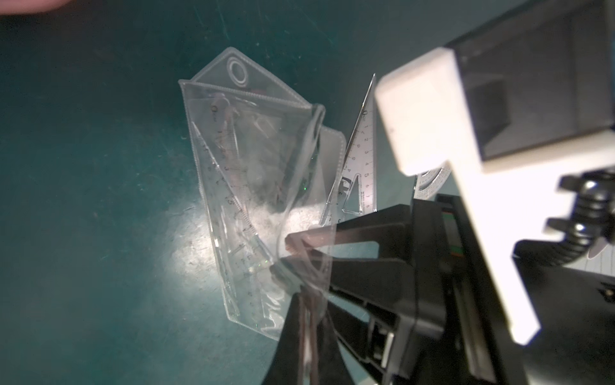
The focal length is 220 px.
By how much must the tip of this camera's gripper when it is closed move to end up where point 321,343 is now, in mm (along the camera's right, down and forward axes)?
(5, -5, -28)

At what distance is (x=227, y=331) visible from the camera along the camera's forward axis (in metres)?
0.185

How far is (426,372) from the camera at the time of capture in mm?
83

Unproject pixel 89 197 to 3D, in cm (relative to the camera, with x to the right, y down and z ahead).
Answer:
(-11.5, 0.5, 11.5)

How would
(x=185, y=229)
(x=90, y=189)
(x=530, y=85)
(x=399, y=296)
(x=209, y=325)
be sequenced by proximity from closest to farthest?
(x=530, y=85) < (x=399, y=296) < (x=90, y=189) < (x=185, y=229) < (x=209, y=325)

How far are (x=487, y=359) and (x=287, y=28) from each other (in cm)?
16.6

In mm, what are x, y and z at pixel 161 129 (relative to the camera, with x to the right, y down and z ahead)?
(-77, -29, 117)

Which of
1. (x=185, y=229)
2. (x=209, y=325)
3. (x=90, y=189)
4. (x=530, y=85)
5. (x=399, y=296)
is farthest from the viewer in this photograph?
(x=209, y=325)

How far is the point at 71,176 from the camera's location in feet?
0.357

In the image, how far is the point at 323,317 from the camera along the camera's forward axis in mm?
77

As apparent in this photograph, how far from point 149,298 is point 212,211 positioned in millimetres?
74

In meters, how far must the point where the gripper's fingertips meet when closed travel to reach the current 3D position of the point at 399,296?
0.040

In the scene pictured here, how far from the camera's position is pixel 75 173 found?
0.358ft

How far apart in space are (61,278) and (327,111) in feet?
0.610

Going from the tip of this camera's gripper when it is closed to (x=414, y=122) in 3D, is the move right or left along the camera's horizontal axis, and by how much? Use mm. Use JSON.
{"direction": "right", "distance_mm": 32}

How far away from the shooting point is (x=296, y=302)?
8.5cm

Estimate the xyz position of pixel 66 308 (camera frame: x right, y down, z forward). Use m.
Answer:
(-0.143, 0.068, 0.129)

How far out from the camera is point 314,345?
69mm

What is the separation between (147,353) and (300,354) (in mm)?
166

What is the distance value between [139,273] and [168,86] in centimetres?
11.1

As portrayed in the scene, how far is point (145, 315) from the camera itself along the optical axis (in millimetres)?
151

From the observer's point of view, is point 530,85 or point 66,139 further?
point 66,139

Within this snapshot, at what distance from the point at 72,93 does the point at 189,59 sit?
53mm

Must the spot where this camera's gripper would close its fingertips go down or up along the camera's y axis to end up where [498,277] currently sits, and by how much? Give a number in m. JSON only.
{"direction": "up", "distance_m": 0.024}

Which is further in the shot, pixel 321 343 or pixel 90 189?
pixel 90 189

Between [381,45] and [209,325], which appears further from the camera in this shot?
[209,325]

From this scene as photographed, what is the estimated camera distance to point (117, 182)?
117 millimetres
